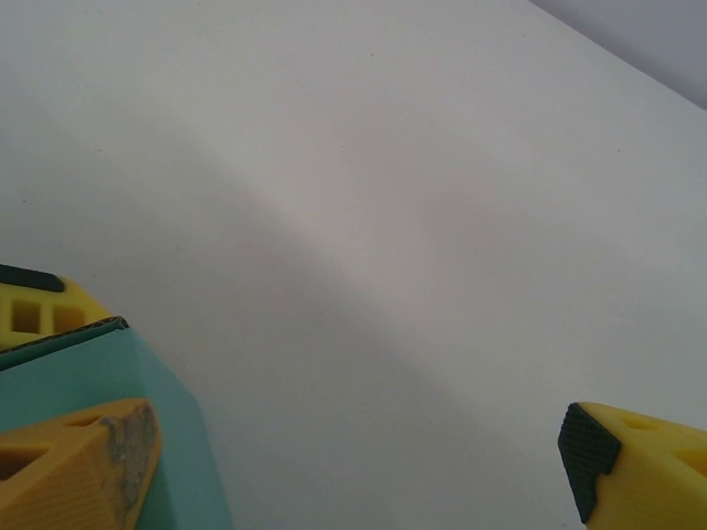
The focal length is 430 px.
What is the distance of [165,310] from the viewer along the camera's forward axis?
21.3 cm

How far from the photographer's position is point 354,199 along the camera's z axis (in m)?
0.262

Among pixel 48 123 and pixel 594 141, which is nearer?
pixel 48 123

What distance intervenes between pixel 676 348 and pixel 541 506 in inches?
5.11

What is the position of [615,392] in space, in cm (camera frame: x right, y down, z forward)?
(14.0, 6.9, 23.1)

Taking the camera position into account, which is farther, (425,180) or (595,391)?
(425,180)

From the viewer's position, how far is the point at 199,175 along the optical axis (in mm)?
253

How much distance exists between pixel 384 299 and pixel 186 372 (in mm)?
106

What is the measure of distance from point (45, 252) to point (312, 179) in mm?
146

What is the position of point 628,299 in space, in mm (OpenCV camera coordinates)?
(165, 22, 260)

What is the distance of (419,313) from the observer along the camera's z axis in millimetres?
234

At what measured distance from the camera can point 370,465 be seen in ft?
0.640

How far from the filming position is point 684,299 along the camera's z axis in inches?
10.52

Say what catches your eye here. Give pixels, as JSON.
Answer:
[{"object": "paper box", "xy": [83, 377]}]

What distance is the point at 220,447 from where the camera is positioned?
18.9cm

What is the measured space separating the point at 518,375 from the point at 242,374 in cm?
14.1

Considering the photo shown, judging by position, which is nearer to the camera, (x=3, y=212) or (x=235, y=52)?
(x=3, y=212)

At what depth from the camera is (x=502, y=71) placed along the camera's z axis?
345mm
